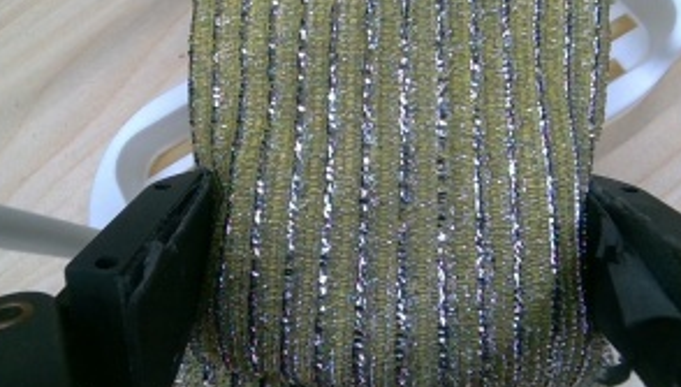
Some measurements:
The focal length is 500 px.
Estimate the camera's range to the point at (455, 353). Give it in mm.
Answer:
Maybe 83 mm.
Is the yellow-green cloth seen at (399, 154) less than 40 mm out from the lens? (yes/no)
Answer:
no
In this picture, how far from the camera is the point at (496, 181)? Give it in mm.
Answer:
Roughly 83 mm from the viewpoint.
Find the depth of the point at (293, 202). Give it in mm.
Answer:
About 86 mm.
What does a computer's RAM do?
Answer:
Temporarily holds data in use
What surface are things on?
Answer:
Light wood with visible grain
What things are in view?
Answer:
A yellow-green striped item with shiny threads, black gripper fingers, a white plastic object with openings and a grey rod.
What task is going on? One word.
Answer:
Grasping
